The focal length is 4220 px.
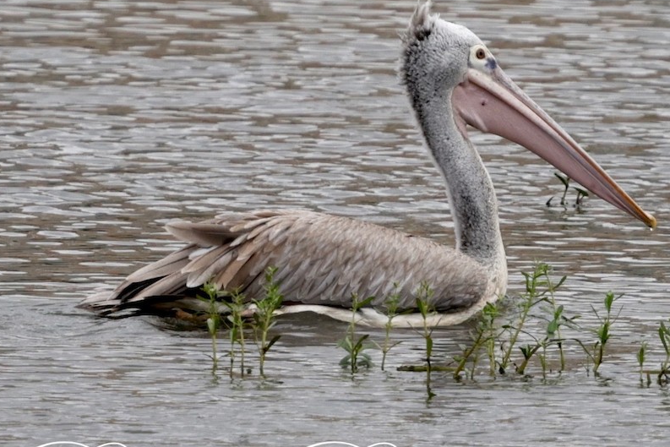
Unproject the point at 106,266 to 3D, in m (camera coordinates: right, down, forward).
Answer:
(-0.93, 0.17, 17.12)

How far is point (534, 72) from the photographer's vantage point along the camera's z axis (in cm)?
2642

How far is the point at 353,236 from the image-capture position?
15.5 metres

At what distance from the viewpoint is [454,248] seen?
692 inches

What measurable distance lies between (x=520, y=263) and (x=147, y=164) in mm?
3959

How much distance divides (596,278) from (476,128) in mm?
783

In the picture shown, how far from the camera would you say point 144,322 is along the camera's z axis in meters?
15.4

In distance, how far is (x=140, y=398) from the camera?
13173 millimetres

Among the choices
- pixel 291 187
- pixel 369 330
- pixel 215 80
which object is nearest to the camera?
pixel 369 330

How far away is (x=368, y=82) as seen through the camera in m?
25.9

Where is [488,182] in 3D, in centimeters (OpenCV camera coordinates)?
(61, -16, 1674)

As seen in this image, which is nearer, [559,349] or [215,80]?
[559,349]

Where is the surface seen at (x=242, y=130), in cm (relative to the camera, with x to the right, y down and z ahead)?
(-51, -51, 2321)

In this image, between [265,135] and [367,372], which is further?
[265,135]

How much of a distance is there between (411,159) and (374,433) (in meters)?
9.75

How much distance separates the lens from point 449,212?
19823 millimetres

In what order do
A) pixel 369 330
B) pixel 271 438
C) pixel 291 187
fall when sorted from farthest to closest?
pixel 291 187 → pixel 369 330 → pixel 271 438

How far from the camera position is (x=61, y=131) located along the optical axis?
74.4 ft

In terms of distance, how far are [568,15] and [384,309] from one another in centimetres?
1504

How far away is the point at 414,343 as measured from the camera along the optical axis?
49.7 feet

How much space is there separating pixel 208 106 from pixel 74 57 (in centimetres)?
235

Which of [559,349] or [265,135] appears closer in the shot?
[559,349]

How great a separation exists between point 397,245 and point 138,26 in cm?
1322
